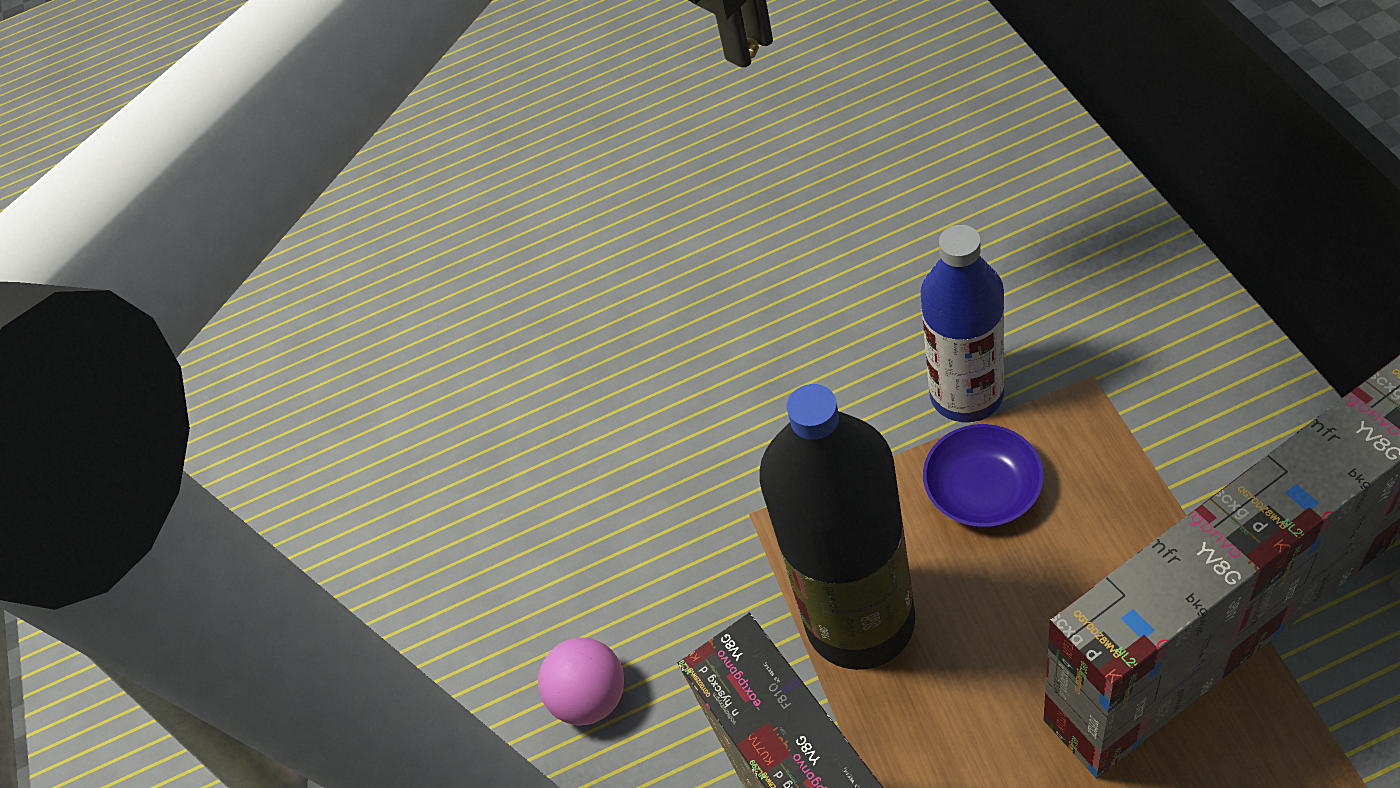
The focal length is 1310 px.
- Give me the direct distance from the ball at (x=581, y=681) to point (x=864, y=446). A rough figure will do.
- 12 in
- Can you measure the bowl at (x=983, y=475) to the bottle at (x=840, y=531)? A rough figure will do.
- 12 in
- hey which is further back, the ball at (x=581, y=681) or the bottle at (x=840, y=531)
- the ball
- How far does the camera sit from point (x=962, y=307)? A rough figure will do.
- 39 in
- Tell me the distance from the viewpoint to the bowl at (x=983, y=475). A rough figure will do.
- 43 in
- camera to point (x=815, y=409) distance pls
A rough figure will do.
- 31 in
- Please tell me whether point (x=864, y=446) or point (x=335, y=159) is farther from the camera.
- point (x=864, y=446)
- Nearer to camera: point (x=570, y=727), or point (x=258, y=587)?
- point (x=258, y=587)
